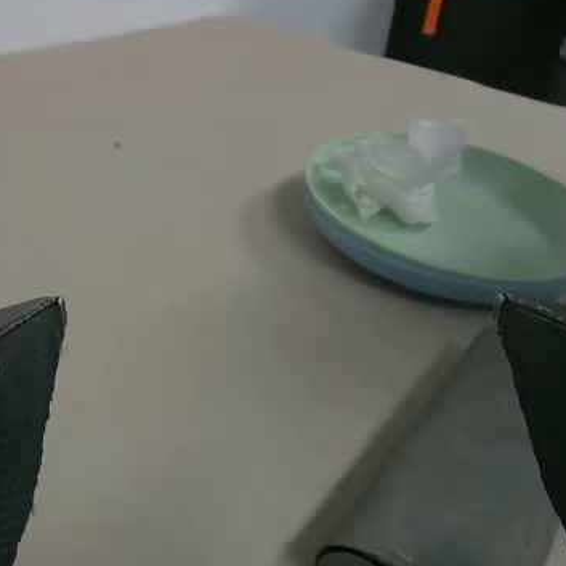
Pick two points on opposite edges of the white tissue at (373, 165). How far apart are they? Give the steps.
Actual size ≈ 8.7 cm
Edge pixels: (328, 159), (454, 176)
Size in the image = √((454 - 328)² + (176 - 159)²) = 127 px
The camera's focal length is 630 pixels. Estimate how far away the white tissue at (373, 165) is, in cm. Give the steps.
Distance = focal length · actual size / size in the image = 630 · 8.7 / 127 = 43.2 cm
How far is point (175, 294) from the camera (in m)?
0.330
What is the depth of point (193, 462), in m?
0.238
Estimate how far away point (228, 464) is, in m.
0.240
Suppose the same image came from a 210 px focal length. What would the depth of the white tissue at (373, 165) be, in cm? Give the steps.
Distance = focal length · actual size / size in the image = 210 · 8.7 / 127 = 14.4 cm
